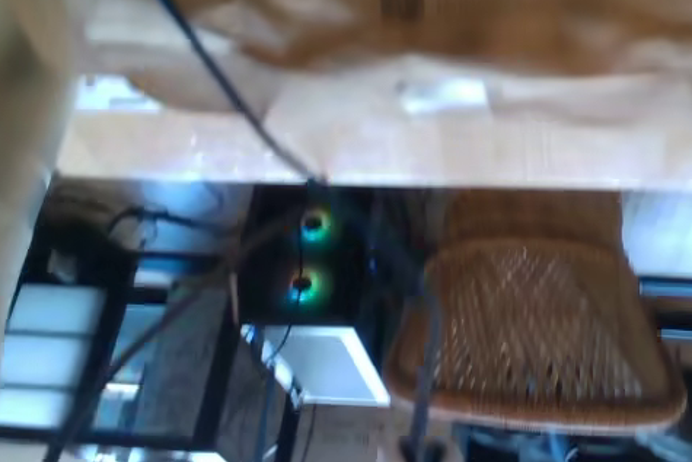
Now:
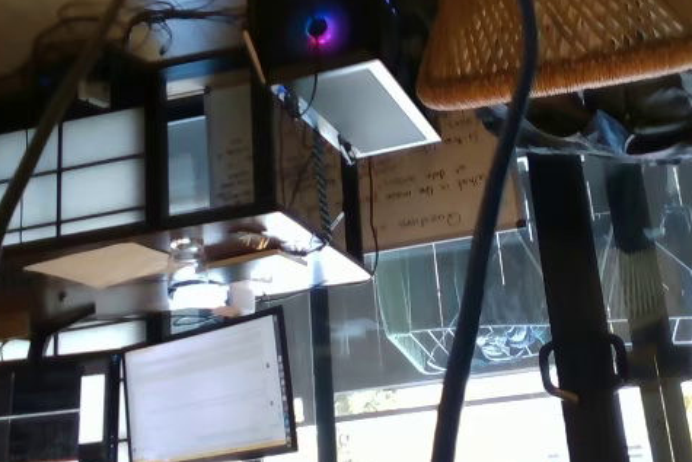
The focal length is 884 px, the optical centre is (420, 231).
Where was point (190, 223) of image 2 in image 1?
[119, 443]
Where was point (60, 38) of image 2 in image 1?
[49, 209]
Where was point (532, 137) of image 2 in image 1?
[479, 426]
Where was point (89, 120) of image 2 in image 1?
[49, 288]
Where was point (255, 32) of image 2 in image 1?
[242, 272]
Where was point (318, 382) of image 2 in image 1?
out of view
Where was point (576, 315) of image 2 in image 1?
out of view
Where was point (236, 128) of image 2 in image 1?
[193, 330]
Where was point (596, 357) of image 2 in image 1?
out of view
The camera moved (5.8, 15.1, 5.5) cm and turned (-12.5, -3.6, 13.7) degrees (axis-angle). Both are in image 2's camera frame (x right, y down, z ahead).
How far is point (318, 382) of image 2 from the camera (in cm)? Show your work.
Match in image 1: out of view, so can't triangulate
Depth ~ 285.0 cm
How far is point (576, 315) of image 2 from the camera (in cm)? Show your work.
Match in image 1: out of view, so can't triangulate
Depth ~ 265.6 cm
